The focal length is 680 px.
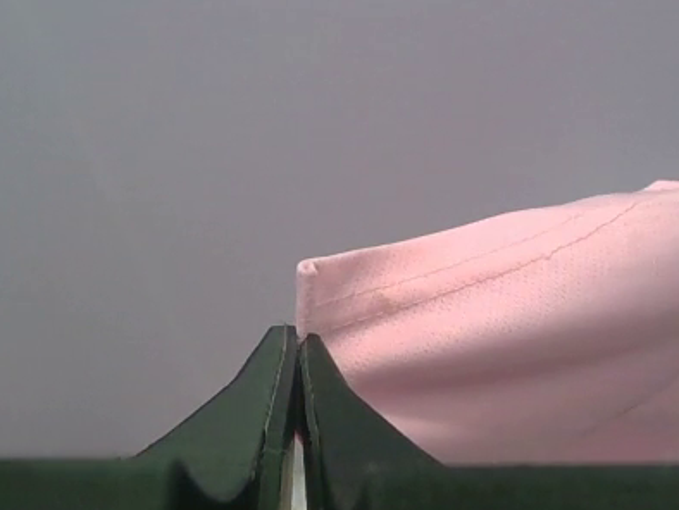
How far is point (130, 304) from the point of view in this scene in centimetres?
57.1

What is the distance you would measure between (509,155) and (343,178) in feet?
0.57

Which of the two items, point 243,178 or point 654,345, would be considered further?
point 243,178

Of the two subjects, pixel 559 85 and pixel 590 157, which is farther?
pixel 590 157

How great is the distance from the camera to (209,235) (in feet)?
1.87

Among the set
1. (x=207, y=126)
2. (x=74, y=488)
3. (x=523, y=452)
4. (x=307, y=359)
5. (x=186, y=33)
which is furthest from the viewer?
(x=207, y=126)

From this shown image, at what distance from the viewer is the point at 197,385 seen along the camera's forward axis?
64.5cm

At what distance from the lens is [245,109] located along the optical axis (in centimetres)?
53.0

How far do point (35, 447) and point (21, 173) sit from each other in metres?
0.27

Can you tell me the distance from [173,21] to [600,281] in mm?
381

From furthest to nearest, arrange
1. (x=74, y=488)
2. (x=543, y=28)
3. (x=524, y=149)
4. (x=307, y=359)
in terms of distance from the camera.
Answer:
1. (x=524, y=149)
2. (x=543, y=28)
3. (x=307, y=359)
4. (x=74, y=488)

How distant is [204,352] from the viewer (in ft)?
2.06

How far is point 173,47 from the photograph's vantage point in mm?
487

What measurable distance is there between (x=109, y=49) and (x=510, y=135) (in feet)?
1.23

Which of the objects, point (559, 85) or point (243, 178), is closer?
point (243, 178)

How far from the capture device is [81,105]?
478 millimetres

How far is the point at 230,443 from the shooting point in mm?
83

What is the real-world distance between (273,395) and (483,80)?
554 millimetres

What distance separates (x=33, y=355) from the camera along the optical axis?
55.6cm

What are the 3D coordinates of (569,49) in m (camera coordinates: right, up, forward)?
(0.210, 0.188, 0.631)

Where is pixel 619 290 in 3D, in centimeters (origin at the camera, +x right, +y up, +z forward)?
(8.2, -1.0, 20.3)

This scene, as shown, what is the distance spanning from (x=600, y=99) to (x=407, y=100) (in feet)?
0.72

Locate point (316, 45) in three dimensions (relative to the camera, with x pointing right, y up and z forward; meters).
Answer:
(-0.019, 0.163, 0.530)
